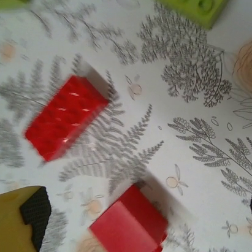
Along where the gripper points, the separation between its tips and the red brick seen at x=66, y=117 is 0.09 m.
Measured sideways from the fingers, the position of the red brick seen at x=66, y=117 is 0.06 m left.
